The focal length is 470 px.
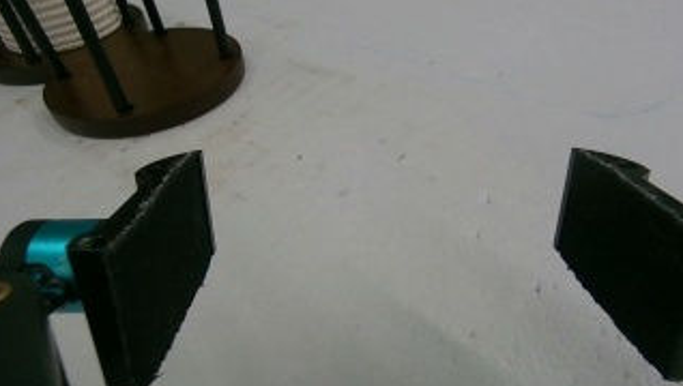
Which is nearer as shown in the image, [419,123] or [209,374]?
[209,374]

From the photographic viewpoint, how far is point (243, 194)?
0.624ft

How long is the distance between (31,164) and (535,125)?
233mm

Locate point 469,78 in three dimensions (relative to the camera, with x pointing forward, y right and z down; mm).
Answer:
(246, 67, -60)

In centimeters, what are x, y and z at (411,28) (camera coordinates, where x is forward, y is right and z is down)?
(29.7, 4.4, -10.4)

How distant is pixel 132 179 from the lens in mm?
203

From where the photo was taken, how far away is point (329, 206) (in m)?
0.180

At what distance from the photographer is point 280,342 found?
138 mm

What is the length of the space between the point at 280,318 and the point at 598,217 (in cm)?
9.5

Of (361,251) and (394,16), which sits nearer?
(361,251)

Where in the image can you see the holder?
(144, 67)

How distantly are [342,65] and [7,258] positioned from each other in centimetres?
21.6

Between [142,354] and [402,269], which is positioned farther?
[402,269]

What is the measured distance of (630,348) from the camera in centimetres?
12.8

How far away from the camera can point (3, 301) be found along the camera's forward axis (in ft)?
0.200

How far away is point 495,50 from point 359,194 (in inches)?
5.57

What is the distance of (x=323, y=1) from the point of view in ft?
1.140

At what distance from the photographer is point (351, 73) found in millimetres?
259
